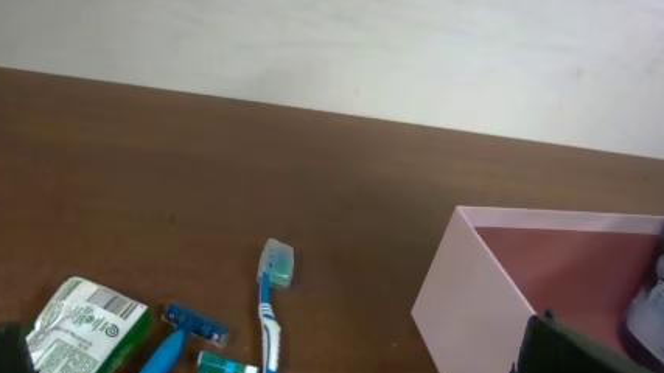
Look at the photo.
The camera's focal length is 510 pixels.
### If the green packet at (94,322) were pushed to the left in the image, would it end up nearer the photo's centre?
no

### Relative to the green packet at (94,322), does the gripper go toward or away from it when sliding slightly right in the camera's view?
away from

